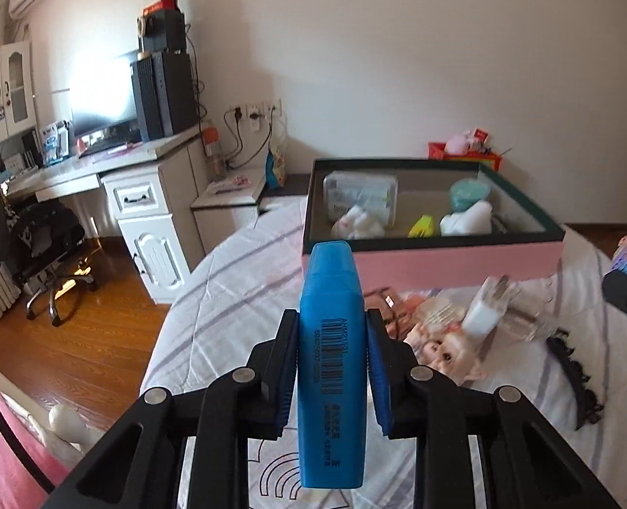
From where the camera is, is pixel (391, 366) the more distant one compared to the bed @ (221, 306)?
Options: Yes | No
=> No
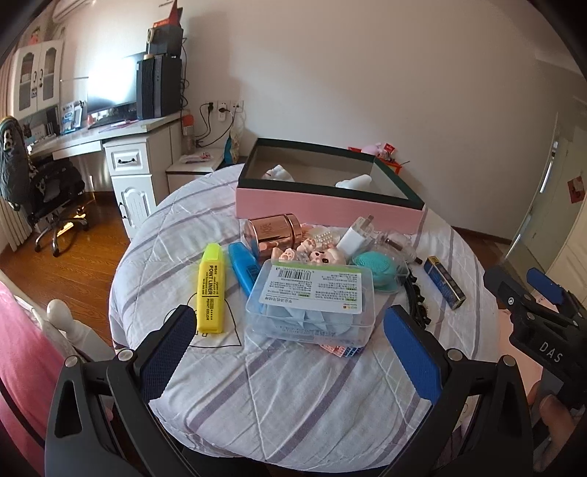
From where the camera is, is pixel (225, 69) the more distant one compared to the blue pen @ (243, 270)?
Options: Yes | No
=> Yes
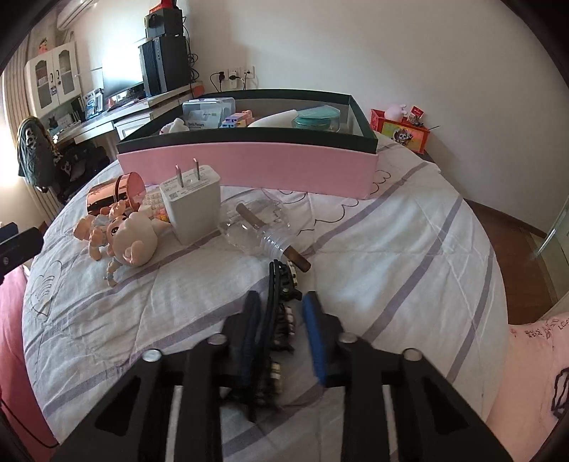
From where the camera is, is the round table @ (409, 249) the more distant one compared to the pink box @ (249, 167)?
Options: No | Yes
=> No
